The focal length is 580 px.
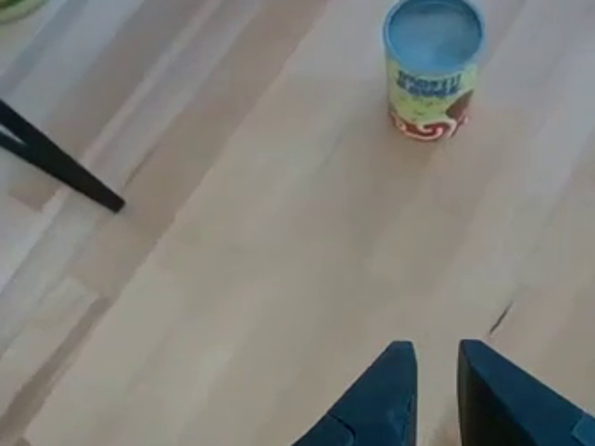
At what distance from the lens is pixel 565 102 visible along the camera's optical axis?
0.417m

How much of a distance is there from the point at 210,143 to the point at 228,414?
203mm

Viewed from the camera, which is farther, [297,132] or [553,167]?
[297,132]

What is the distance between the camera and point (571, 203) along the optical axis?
0.388 metres

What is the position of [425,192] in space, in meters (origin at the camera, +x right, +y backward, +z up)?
(0.093, -0.411, 0.022)

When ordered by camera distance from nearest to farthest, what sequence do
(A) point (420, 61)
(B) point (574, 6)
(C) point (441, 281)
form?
(A) point (420, 61) < (C) point (441, 281) < (B) point (574, 6)

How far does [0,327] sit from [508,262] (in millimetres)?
360

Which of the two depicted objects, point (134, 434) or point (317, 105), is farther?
point (317, 105)

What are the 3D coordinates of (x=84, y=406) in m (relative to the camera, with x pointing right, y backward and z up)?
(-0.142, -0.400, -0.124)

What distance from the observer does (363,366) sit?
37.5 centimetres

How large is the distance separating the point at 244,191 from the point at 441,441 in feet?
0.738

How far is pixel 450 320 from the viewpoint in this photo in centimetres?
37.5

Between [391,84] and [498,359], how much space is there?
323 millimetres

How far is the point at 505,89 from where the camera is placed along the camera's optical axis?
43.0 centimetres

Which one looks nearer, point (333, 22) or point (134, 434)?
point (134, 434)

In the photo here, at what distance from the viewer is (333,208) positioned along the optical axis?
0.420 m

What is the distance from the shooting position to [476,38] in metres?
0.358

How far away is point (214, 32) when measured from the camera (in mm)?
494

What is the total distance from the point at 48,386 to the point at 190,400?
0.100 meters

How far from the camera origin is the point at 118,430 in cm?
39.0

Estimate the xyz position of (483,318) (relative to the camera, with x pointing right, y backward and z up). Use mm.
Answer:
(126, -371, -64)

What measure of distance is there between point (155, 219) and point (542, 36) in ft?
1.080

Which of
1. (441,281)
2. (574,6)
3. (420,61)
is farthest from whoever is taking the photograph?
(574,6)
